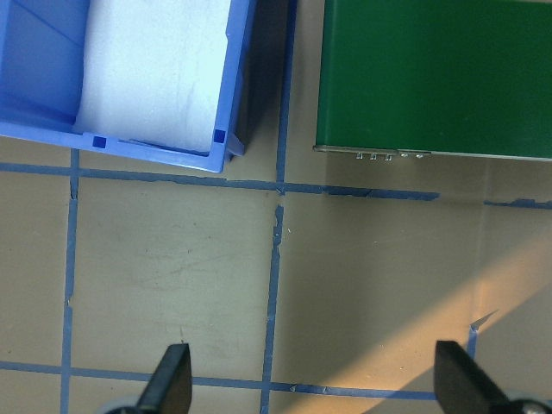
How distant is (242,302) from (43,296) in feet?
0.783

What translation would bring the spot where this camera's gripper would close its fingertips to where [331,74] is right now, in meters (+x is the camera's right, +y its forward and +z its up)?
(0.039, 0.225, 0.186)

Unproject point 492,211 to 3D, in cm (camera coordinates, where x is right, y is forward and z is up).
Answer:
(25.0, 46.7, -0.4)

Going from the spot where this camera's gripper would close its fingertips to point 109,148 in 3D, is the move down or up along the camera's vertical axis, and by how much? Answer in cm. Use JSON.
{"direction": "up", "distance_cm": 10.6}

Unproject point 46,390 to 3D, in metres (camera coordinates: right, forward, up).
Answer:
(-0.282, 0.484, -0.221)

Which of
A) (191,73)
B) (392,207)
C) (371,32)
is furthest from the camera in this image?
(392,207)

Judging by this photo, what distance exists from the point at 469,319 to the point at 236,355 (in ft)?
0.921

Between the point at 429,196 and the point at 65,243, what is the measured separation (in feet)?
1.416

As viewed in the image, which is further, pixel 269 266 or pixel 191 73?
pixel 269 266

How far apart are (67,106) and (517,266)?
0.537 metres

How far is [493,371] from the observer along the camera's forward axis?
0.479m

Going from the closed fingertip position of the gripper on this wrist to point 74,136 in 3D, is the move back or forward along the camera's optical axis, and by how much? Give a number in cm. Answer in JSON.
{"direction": "forward", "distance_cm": 16.4}

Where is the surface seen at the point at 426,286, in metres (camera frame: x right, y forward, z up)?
(0.175, 0.473, -0.092)

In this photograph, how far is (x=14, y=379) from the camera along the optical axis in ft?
1.587

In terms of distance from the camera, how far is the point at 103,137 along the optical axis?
325 millimetres

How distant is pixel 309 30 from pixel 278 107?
3.67 inches

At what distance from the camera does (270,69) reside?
0.459m

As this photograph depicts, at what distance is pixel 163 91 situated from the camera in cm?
43.1

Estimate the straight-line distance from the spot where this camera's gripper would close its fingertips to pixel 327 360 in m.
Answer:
0.345

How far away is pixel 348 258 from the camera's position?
18.55 inches

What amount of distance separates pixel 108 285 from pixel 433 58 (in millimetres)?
434

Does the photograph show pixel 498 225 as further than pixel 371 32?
Yes

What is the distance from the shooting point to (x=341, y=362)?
0.479 metres

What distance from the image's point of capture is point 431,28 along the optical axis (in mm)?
383

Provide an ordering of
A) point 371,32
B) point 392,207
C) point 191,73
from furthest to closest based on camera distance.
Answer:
point 392,207
point 191,73
point 371,32

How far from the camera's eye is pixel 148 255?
47.3 cm

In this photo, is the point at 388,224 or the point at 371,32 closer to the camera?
the point at 371,32
